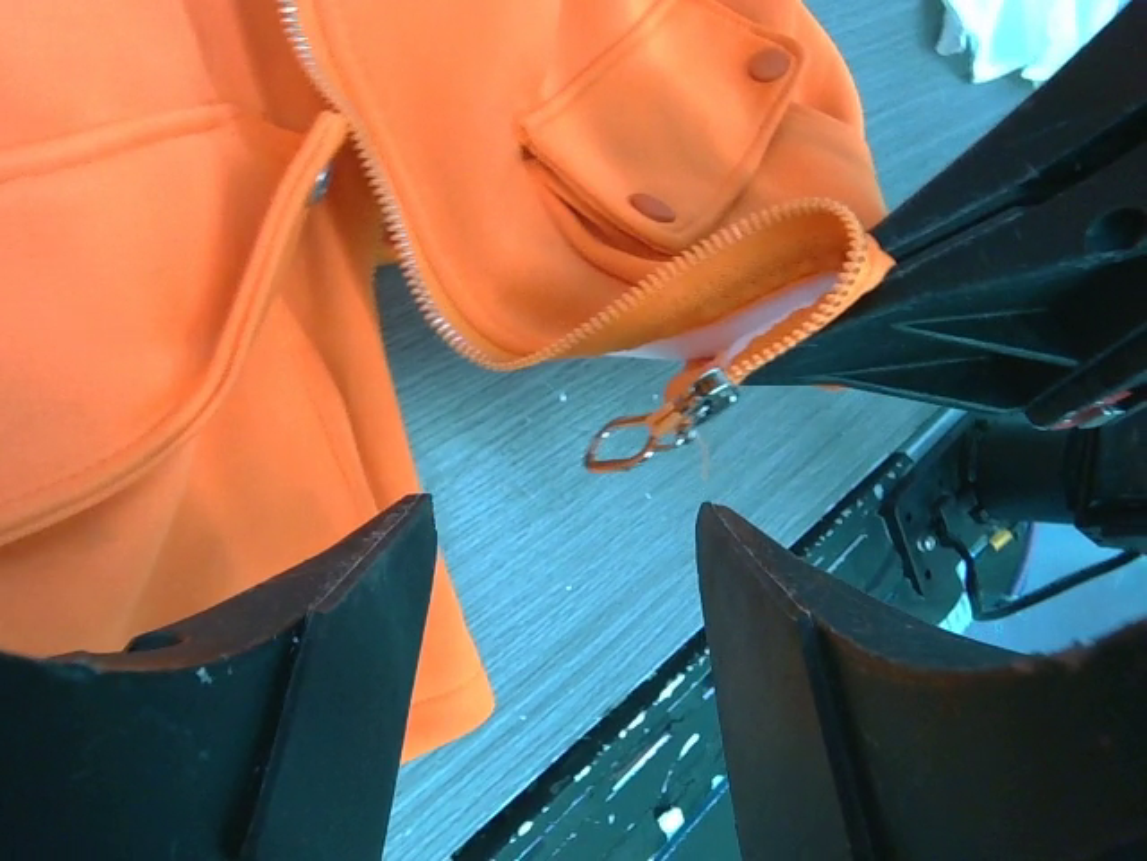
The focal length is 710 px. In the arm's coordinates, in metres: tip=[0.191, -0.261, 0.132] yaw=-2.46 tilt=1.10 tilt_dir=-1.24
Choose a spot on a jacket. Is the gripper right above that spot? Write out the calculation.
Jacket: pixel (162, 269)
Where the gripper would land: (379, 509)
Gap right in the image ≈ -0.074 m
Gap up in the image ≈ 0.051 m
Image right, in the arm's axes = (cos(yaw), sin(yaw)) = (cos(-2.46), sin(-2.46)) = (-0.777, -0.630)
Image up, in the arm's axes = (-sin(yaw), cos(yaw)) = (0.630, -0.777)
Move = gap right * image right + gap up * image up = -0.074 * (-0.777, -0.630) + 0.051 * (0.630, -0.777) = (0.090, 0.007) m
New position = tip + move = (0.191, -0.261) + (0.090, 0.007) = (0.281, -0.254) m
Distance to move = sqrt(0.090^2 + 0.007^2) = 0.090 m
Lined up (within 0.02 m)? 0.090 >= 0.02, so no
